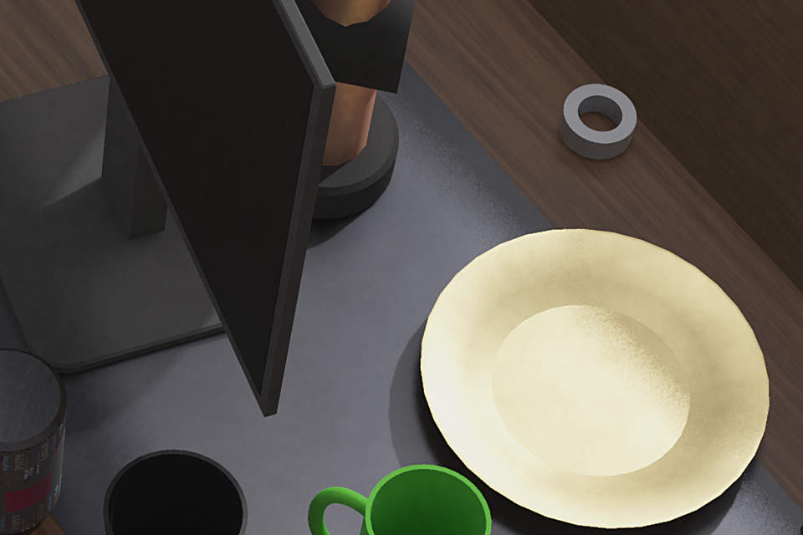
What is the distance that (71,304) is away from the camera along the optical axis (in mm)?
2075

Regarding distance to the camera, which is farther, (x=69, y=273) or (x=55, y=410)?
(x=69, y=273)

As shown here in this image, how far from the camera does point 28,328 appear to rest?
206.0 centimetres

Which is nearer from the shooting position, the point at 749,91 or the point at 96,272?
the point at 96,272

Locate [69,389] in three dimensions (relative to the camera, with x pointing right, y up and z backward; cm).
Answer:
(-21.6, -8.0, -204.9)

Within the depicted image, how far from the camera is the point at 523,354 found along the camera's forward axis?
2106 mm

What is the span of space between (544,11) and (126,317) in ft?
2.491

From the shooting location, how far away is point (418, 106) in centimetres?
221.7

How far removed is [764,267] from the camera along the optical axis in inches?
85.71

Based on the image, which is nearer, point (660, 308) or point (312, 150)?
point (312, 150)

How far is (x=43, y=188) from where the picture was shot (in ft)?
6.969

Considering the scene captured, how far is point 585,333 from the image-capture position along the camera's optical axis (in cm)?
212.1

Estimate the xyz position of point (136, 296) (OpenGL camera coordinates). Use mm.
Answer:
(-175, -19, -2085)

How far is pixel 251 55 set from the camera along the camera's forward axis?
1713 mm

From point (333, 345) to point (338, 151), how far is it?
0.133 m

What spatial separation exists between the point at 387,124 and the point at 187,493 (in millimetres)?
347

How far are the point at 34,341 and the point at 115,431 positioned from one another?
81 millimetres
